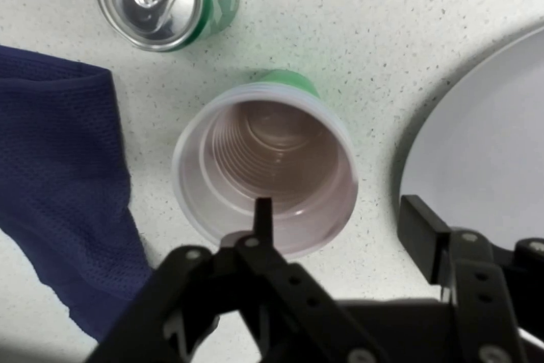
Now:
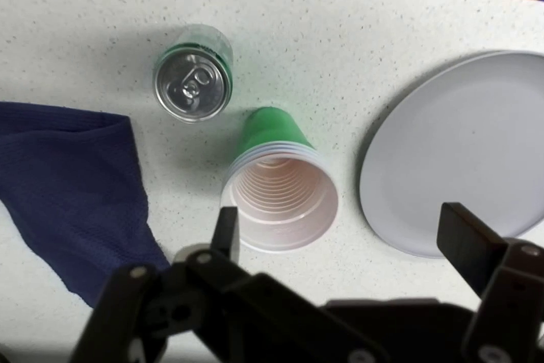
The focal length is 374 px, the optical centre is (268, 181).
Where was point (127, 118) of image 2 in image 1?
[108, 72]
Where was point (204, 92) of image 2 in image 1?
[165, 3]
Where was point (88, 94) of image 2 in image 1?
[65, 38]
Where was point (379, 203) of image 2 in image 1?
hidden
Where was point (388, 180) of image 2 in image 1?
[441, 189]
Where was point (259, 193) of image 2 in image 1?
[253, 178]
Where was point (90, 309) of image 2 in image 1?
[65, 307]
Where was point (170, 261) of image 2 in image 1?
[154, 262]
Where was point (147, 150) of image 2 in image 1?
[131, 116]
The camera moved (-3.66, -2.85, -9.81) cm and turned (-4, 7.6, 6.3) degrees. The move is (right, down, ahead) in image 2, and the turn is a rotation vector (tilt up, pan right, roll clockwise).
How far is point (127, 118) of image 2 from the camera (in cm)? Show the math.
Same point in image 1: (108, 72)
Lens distortion: small
Without the rotation = (108, 72) rotated by (4, -7.6, -6.3) degrees = (27, 57)
Shift in x = 27 - 127 = -100 px
Pixels from centre = 27 - 268 = -241 px
Depth = (focal length * move right - pixels from centre * move ahead) / shift = (374 * (-3.66) - (-241) * (-9.81)) / (-100) = (-1368.84 - 2364.21) / (-100) = -3733.05 / (-100) = 37.3 cm
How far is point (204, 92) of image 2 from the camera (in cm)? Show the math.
Same point in image 1: (165, 3)
Lens distortion: small
Without the rotation = (165, 3) rotated by (4, -7.6, -6.3) degrees = (82, -24)
Shift in x = 82 - 204 = -122 px
Pixels from centre = 82 - 268 = -186 px
Depth = (focal length * move right - pixels from centre * move ahead) / shift = (374 * (-3.66) - (-186) * (-9.81)) / (-122) = (-1368.84 - 1824.66) / (-122) = -3193.5 / (-122) = 26.2 cm
